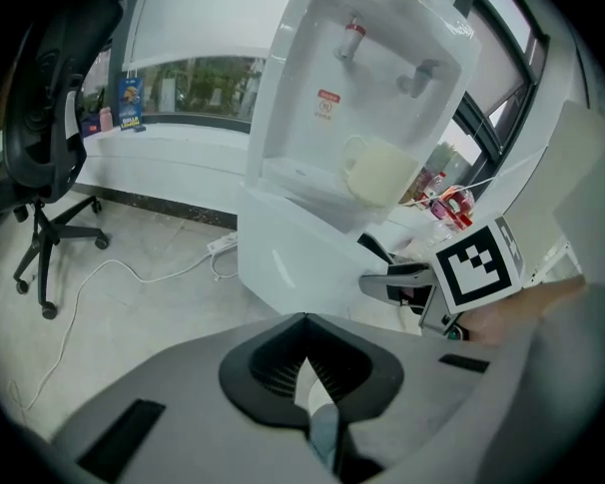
Question: Measure the straight-line distance from the point at x=331, y=290 to the point at x=176, y=303. [mm]
Answer: About 517 millimetres

Question: Let me know the depth of the point at x=308, y=118. [mm]
Answer: About 200 millimetres

Question: how far away is the point at x=176, y=303 from the camera in this shot
[mm]
Answer: About 405 millimetres

Question: How far would I have to move to get from the point at x=213, y=318 to the point at x=308, y=118 in a straight line, in mm?
Answer: About 587 millimetres

Question: Looking at this photo, would you say the point at x=215, y=316 is nearer to the camera than the point at x=408, y=131?
Answer: No

Question: Please report the distance between the lens and the point at x=331, y=290. [mm]
Answer: About 259 millimetres

Question: Which sits further from the lens, the point at x=216, y=259 or the point at x=213, y=318?
Answer: The point at x=216, y=259

Question: How far is the point at x=408, y=131 from the point at x=215, y=316, in mm?
Answer: About 686 millimetres

